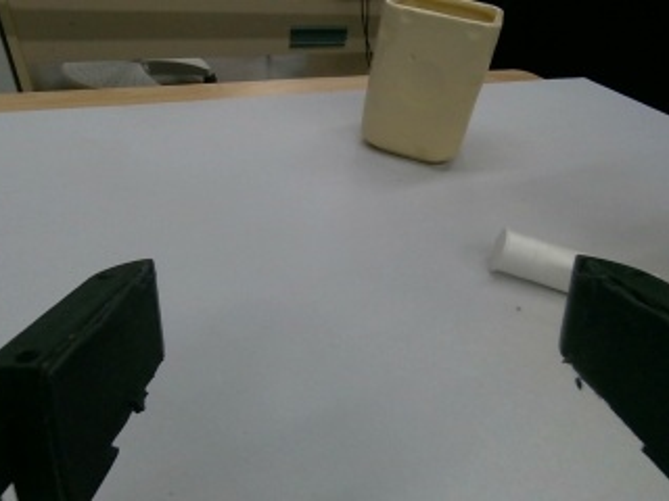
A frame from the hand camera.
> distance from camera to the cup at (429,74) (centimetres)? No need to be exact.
33 cm.
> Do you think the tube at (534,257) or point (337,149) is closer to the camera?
The tube at (534,257).
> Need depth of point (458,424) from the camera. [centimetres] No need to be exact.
19 cm.
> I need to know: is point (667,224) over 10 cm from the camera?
Yes.
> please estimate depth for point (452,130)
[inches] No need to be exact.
14 in.
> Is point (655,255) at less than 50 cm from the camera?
Yes.
